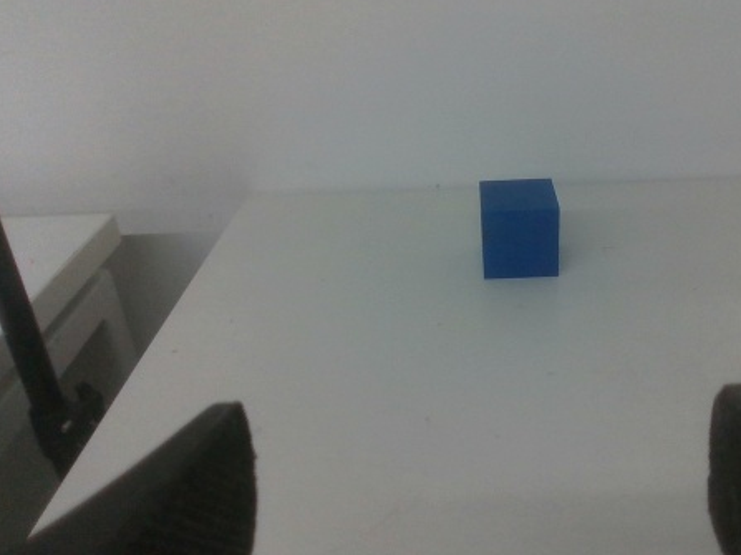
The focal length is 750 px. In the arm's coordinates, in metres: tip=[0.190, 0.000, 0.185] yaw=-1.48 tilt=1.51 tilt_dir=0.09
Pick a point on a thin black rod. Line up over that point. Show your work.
Thin black rod: at (0, 274)
Going straight down, the gripper lands: below the picture
Gap right in the picture ≈ -0.288 m
Gap up in the picture ≈ 0.319 m
Picture right, in the arm's axes = (cos(yaw), sin(yaw)) = (cos(-1.48), sin(-1.48)) = (0.091, -0.996)
Picture up, in the arm's axes = (-sin(yaw), cos(yaw)) = (0.996, 0.091)
Move = gap right × picture right + gap up × picture up = -0.288 × (0.091, -0.996) + 0.319 × (0.996, 0.091) = (0.292, 0.316) m
Goal = tip + move = (0.190, 0.000) + (0.292, 0.316) = (0.482, 0.316) m
Length of the move = √(0.292² + 0.316²) = 0.430 m
Lined up before the move (within 0.02 m)? 0.430 ≥ 0.02, so no
